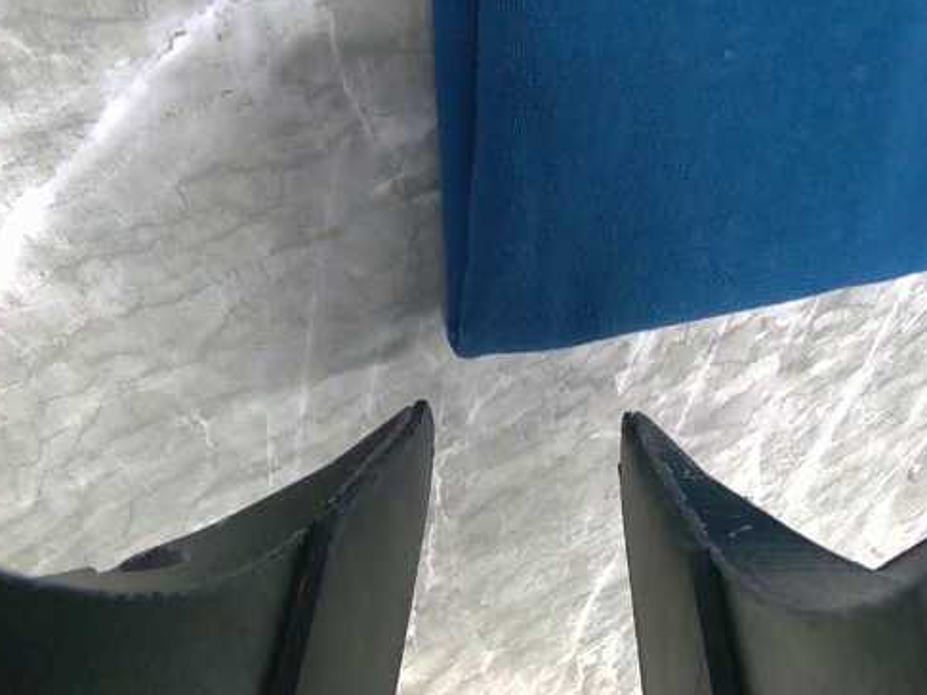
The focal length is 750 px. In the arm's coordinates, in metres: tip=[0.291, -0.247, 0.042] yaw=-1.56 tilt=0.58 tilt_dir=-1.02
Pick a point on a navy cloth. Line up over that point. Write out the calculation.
Navy cloth: pixel (733, 92)
Spot straight below the gripper: (462, 346)
Offset right in the picture ~ 0.057 m
Offset up in the picture ~ 0.054 m
Picture right, in the arm's axes = (cos(yaw), sin(yaw)) = (cos(-1.56), sin(-1.56)) = (0.011, -1.000)
Picture up, in the arm's axes = (-sin(yaw), cos(yaw)) = (1.000, 0.011)
Move = offset right * picture right + offset up * picture up = 0.057 * (0.011, -1.000) + 0.054 * (1.000, 0.011) = (0.055, -0.056) m
Target = tip + move = (0.291, -0.247) + (0.055, -0.056) = (0.346, -0.303) m
Distance to move = sqrt(0.055**2 + (-0.056)**2) = 0.078 m
Lined up already (within 0.02 m)? 0.078 >= 0.02, so no
